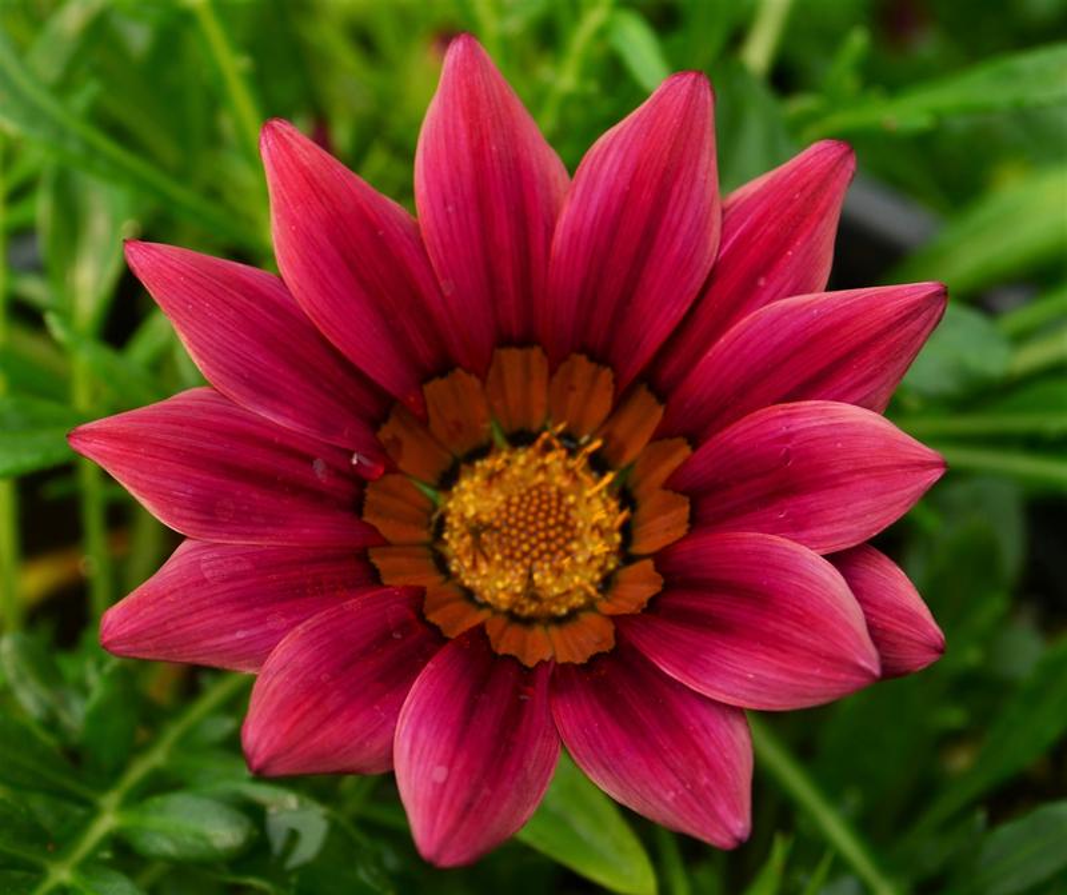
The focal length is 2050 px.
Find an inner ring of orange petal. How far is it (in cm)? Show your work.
Position in the image: (528, 503)
Edge pixels: (374, 482), (683, 532)
Apparent size = sqrt((683 - 374)^2 + (532 - 482)^2) = 313 px
True size: about 3.0 cm
Distance = focal length * true size / apparent size = 2050 * 3.0 / 313 = 19.6 cm
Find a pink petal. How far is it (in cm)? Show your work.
Position in the image: (487, 200)
Edge pixels: (468, 35), (487, 366)
Apparent size = sqrt((487 - 468)^2 + (366 - 35)^2) = 332 px
True size: about 2.8 cm
Distance = focal length * true size / apparent size = 2050 * 2.8 / 332 = 17.3 cm
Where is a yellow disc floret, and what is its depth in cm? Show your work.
Position in the image: (532, 528)
Edge pixels: (443, 534), (622, 524)
Apparent size = sqrt((622 - 443)^2 + (534 - 524)^2) = 179 px
True size: about 1.8 cm
Distance = focal length * true size / apparent size = 2050 * 1.8 / 179 = 20.6 cm
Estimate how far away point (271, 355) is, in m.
0.172
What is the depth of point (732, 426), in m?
0.176
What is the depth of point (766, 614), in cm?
16.5
